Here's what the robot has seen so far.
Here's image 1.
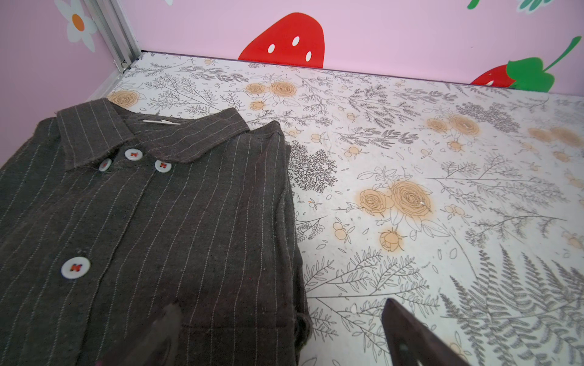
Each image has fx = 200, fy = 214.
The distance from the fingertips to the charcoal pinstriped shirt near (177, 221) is nine centimetres.
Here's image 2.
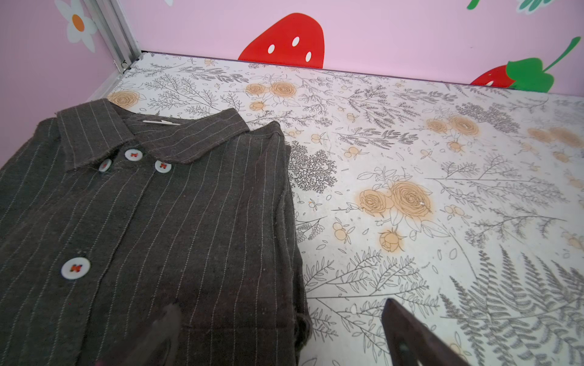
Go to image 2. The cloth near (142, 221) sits eleven centimetres from the gripper's fingertips.
